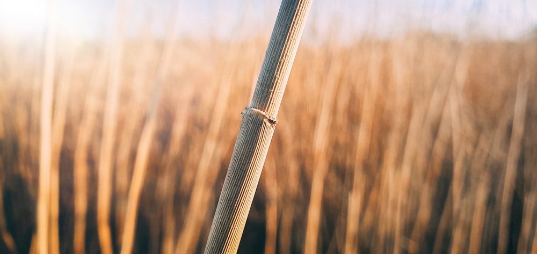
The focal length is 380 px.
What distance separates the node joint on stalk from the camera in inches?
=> 4.9
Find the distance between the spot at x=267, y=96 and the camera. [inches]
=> 5.0
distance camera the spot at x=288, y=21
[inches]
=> 4.9
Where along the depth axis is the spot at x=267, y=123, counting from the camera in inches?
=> 5.0
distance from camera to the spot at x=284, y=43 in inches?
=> 4.9
